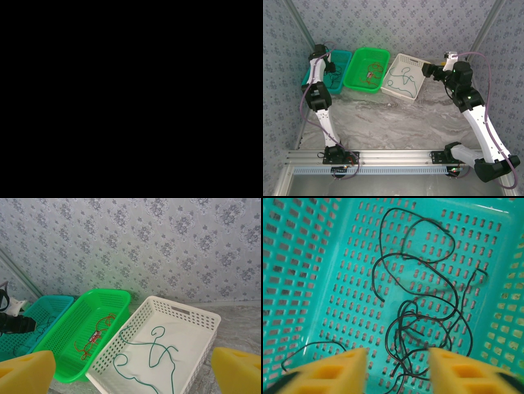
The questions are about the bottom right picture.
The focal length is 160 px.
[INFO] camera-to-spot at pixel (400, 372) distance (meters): 0.189
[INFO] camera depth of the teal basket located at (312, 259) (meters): 0.175
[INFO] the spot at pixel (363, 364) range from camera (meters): 0.083
